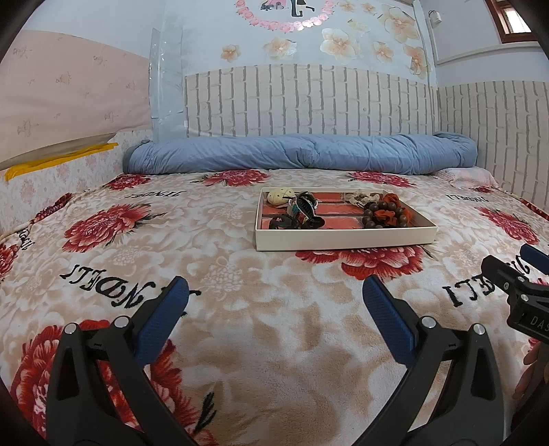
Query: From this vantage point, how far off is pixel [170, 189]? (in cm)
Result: 66.9 cm
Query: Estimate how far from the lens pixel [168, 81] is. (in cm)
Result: 110.5 cm
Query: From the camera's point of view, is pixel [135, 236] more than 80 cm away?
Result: No
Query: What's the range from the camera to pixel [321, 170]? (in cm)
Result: 88.0 cm
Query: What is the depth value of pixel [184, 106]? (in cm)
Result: 118.8 cm
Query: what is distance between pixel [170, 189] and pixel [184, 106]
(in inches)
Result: 34.2 in
